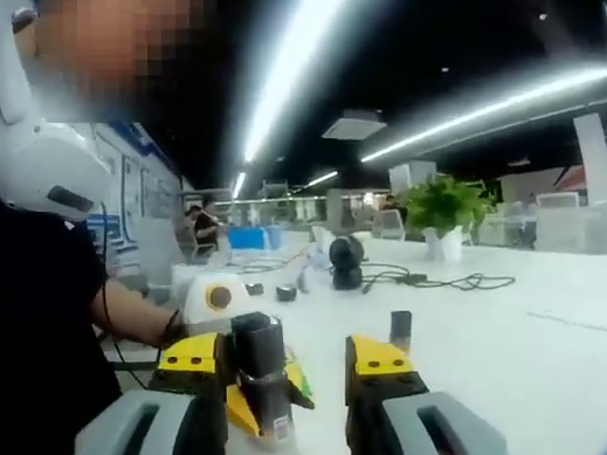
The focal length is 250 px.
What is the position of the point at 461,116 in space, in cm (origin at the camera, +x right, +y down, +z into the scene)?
(248.8, -170.0, 300.5)

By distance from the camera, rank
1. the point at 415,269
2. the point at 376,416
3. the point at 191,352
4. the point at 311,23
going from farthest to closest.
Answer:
1. the point at 311,23
2. the point at 415,269
3. the point at 191,352
4. the point at 376,416

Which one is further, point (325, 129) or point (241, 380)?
point (325, 129)

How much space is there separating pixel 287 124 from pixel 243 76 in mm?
1519

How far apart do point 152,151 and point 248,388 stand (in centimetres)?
412.0

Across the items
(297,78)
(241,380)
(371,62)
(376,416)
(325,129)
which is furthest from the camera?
(325,129)

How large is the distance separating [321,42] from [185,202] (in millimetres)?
4435

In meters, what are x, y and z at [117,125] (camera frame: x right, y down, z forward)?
(-1.964, -1.065, 1.906)

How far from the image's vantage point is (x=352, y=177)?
525.5 centimetres

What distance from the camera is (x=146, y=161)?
9.783 feet

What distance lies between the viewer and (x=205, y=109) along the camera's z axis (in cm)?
305.3

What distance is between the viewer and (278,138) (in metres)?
4.447

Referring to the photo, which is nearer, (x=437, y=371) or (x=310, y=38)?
(x=437, y=371)

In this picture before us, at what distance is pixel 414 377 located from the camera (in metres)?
0.067

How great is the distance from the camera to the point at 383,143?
14.683 ft

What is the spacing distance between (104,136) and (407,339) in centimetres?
262.2

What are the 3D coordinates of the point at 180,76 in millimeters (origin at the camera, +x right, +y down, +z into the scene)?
(-1400, -1728, 2197)

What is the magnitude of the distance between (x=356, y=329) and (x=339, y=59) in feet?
8.868

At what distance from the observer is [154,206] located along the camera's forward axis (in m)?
3.390

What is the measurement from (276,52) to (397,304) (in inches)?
99.46

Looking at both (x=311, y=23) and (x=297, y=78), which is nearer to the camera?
(x=311, y=23)

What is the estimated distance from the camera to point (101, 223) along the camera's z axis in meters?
1.607

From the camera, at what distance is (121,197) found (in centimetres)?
215.3
